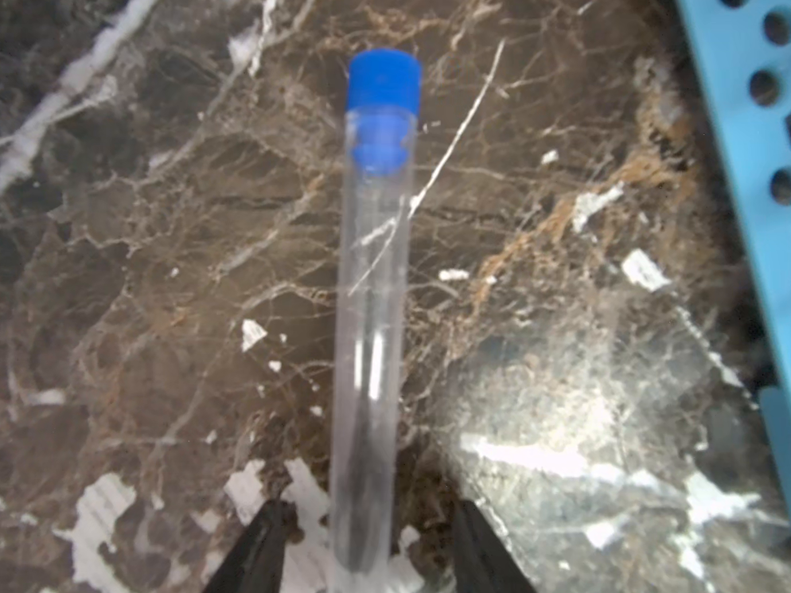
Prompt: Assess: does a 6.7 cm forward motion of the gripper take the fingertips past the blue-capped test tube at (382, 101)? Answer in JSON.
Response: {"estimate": true}

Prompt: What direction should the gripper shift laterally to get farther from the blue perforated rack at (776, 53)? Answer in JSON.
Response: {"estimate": "left"}

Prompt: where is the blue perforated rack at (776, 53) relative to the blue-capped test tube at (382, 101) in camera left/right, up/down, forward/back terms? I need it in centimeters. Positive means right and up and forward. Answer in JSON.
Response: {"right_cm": 8.1, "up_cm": 0.7, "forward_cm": -0.4}

